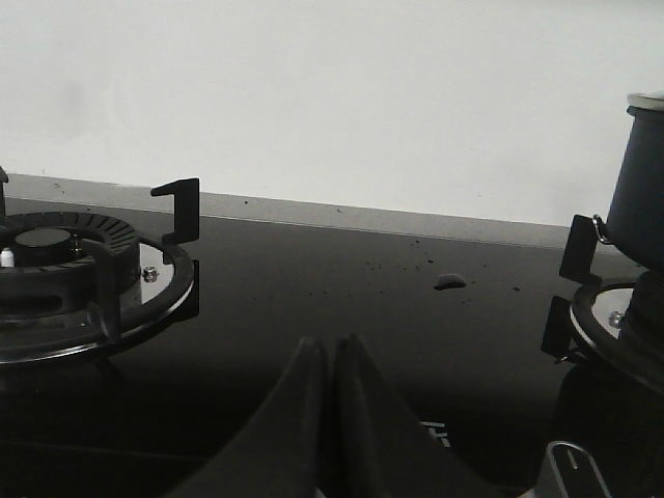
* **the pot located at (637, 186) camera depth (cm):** 29.0
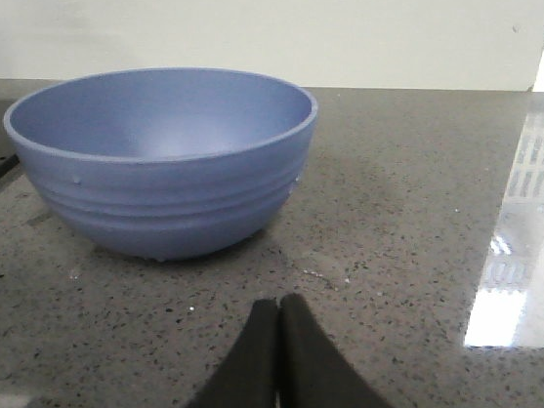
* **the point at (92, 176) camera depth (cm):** 18.3
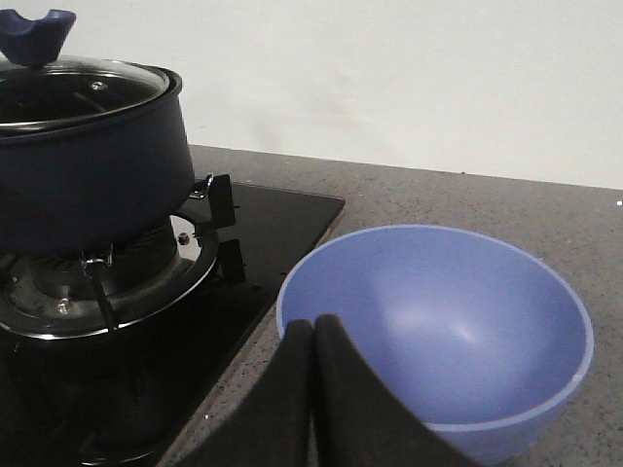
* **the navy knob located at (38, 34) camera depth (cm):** 30.0
